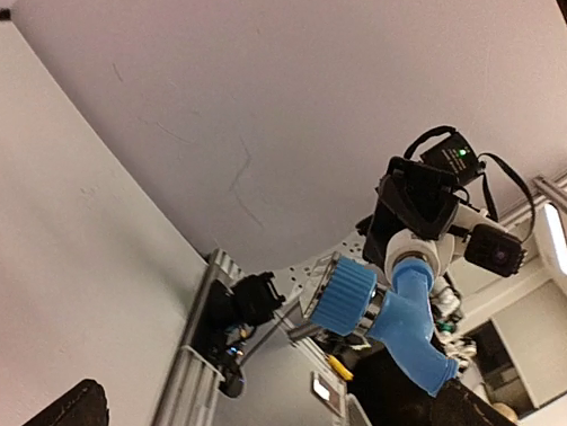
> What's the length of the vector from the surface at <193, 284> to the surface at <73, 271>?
Approx. 28.9 centimeters
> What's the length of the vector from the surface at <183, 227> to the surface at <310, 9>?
Approx. 52.9 centimeters
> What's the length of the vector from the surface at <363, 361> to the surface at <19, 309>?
Approx. 156.1 centimeters
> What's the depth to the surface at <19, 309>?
Approx. 39.0 centimeters
